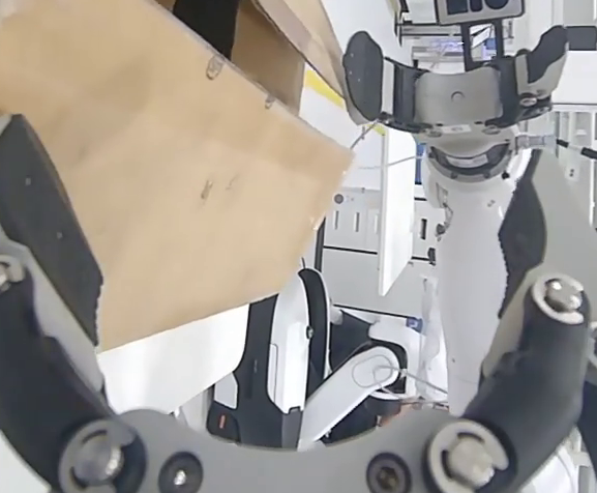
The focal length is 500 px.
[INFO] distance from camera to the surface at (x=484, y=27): 37 centimeters.
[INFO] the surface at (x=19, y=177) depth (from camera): 10 centimeters.
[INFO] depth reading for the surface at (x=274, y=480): 7 centimeters.
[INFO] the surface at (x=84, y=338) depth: 9 centimeters.
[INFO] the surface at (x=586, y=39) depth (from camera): 549 centimeters.
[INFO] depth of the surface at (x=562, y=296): 9 centimeters.
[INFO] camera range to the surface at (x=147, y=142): 16 centimeters.
